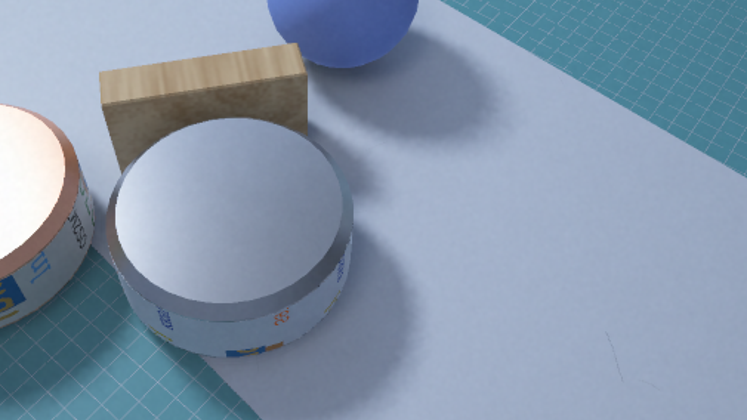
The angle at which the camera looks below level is 55 degrees.
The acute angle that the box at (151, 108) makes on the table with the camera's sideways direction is 15 degrees.
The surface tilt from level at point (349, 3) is 62 degrees.
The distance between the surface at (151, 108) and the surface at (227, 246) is 3 in.
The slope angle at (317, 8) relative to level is 65 degrees.
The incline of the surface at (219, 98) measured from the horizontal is 90 degrees.
